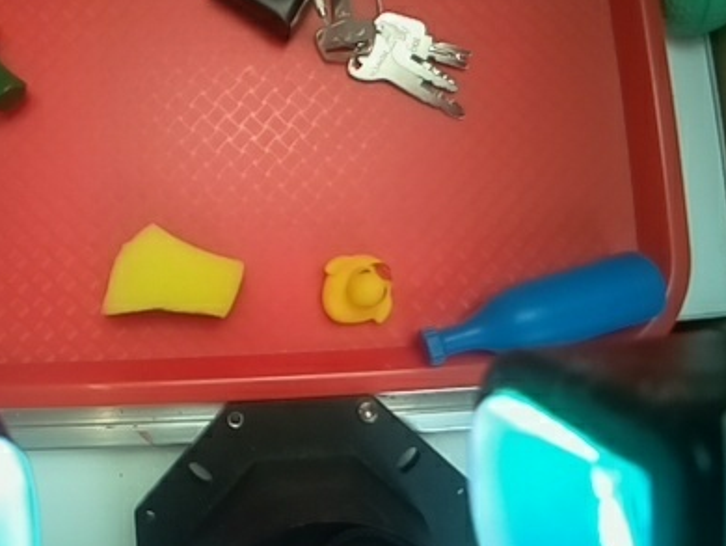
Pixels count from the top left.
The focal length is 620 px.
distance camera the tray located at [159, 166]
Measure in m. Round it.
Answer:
It's roughly 0.29 metres from the lens.
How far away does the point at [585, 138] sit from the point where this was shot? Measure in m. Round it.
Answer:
Depth: 0.33 metres.
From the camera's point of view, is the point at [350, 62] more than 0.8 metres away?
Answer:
No.
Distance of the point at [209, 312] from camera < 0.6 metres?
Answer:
Yes.
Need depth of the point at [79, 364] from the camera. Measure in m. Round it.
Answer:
0.28 metres from the camera.
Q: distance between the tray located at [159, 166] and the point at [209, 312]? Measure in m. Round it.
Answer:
About 0.08 metres apart.
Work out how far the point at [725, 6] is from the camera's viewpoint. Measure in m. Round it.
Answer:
It's about 0.33 metres away.
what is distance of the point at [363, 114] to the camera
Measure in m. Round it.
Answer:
I'd say 0.31 metres.
